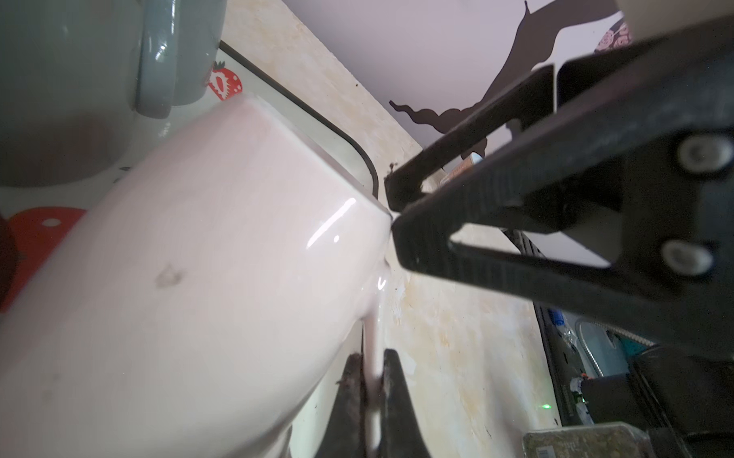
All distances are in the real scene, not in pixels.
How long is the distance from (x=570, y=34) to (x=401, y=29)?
24.6cm

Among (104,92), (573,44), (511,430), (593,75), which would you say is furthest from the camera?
(573,44)

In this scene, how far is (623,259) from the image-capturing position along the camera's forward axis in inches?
2.86

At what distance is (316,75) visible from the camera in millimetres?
342

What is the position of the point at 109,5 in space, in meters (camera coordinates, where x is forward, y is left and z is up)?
(0.088, 0.086, 0.070)

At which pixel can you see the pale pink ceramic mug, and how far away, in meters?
(194, 258), 0.051 meters

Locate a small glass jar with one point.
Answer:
(580, 447)

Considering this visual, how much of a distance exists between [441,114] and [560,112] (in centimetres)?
46.8

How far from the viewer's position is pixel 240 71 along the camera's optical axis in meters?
0.236

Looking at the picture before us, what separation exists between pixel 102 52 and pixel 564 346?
20.61 inches

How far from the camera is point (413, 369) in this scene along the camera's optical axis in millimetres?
212

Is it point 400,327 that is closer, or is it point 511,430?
point 400,327

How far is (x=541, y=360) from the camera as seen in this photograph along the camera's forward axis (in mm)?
353

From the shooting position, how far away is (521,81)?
105 millimetres

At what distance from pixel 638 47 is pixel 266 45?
33.1 cm

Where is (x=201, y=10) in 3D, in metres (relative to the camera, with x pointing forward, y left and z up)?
(0.151, 0.095, 0.118)

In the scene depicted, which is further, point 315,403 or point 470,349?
point 470,349

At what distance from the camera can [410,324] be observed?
0.233 m

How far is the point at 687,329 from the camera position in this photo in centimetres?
6.2
